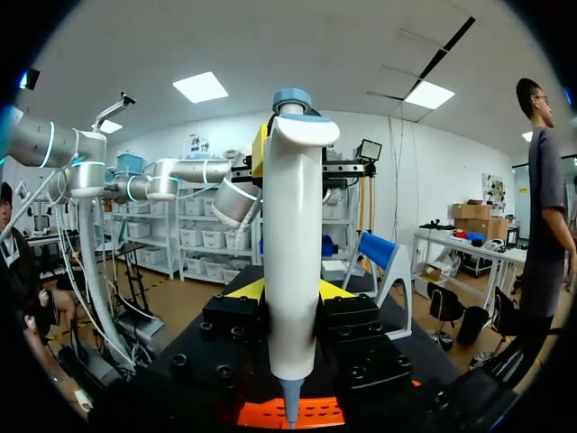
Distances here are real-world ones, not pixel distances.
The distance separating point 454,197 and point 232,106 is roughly 4.17 m.
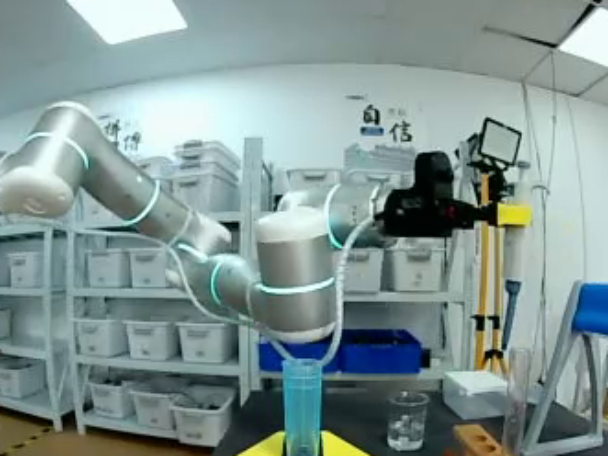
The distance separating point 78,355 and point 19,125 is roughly 2.40 m.
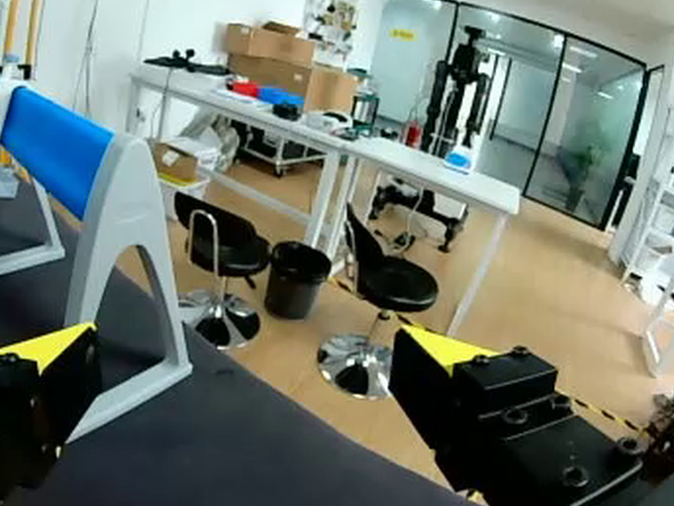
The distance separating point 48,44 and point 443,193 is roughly 2.38 m.
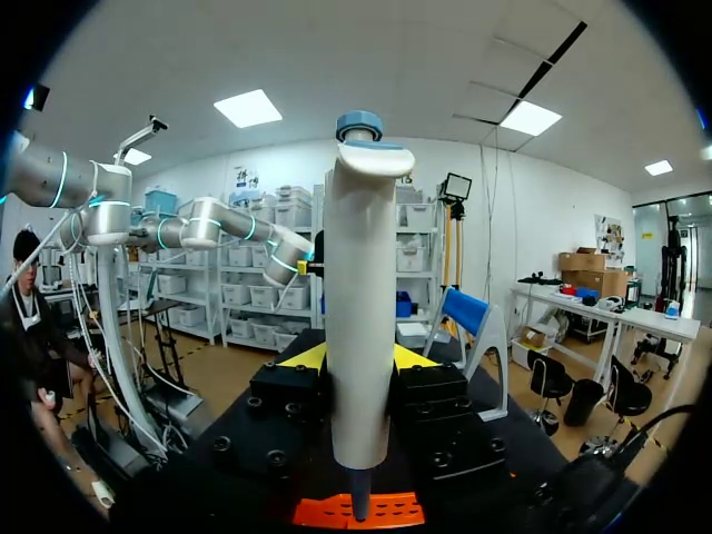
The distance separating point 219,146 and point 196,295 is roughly 2.15 m.
